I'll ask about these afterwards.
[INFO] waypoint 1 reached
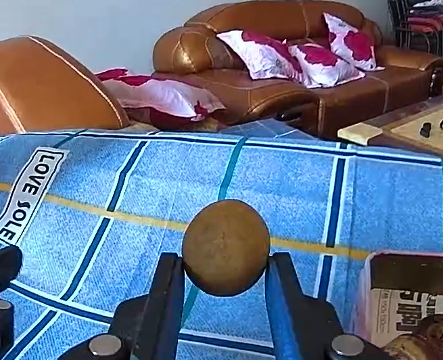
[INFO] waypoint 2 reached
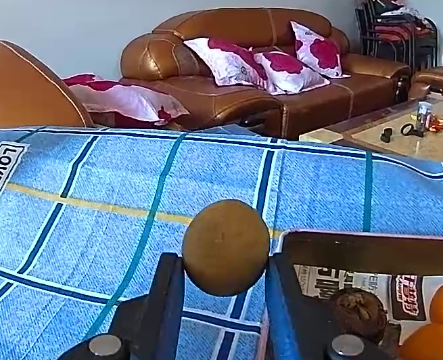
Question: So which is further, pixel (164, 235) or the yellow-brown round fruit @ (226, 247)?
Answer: pixel (164, 235)

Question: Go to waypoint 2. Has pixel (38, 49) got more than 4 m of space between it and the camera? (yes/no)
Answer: no

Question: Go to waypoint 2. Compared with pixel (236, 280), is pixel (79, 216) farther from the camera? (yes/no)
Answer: yes

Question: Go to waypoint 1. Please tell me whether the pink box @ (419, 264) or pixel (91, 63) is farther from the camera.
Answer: pixel (91, 63)

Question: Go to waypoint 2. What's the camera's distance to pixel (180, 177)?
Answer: ~0.3 m

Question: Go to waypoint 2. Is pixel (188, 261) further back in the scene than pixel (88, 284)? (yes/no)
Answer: no

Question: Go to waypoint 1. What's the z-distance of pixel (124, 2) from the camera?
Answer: ~2.3 m

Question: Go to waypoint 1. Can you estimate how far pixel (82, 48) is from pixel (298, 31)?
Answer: ~1.5 m

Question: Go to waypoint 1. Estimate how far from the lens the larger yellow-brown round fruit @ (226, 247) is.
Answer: ~0.1 m

